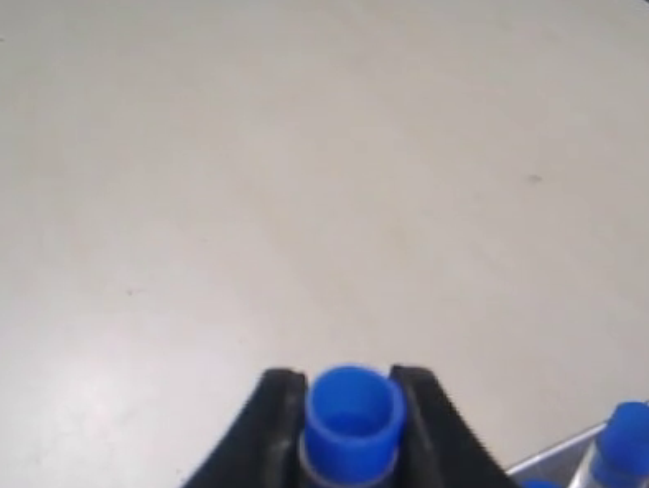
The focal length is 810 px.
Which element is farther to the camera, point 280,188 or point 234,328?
point 280,188

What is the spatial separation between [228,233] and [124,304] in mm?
60

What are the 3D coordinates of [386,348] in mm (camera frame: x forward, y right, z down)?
(330, 25, 42)

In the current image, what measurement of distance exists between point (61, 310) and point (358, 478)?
281 millimetres

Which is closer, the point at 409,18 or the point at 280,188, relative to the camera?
the point at 280,188

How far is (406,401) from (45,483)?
22.5cm

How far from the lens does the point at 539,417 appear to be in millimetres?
304

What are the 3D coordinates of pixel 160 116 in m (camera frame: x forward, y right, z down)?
(0.466, -0.094, -0.073)

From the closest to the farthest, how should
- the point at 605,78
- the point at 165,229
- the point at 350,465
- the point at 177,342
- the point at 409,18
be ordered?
the point at 350,465 → the point at 177,342 → the point at 165,229 → the point at 605,78 → the point at 409,18

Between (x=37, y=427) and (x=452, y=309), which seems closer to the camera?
(x=37, y=427)

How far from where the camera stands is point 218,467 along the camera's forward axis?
0.291 ft

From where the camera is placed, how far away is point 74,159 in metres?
0.436

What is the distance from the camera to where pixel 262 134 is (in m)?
0.448

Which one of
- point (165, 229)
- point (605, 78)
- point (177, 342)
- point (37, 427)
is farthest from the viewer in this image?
point (605, 78)

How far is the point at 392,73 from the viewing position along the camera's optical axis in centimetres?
49.5

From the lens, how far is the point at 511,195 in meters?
0.402

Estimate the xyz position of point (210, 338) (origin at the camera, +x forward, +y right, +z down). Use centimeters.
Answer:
(33.8, -4.7, 3.9)

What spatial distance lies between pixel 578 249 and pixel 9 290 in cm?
25.5

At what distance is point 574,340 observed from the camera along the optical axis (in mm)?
331

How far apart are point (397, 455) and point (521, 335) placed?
245mm

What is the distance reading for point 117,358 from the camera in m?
0.332

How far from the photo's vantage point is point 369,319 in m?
0.343
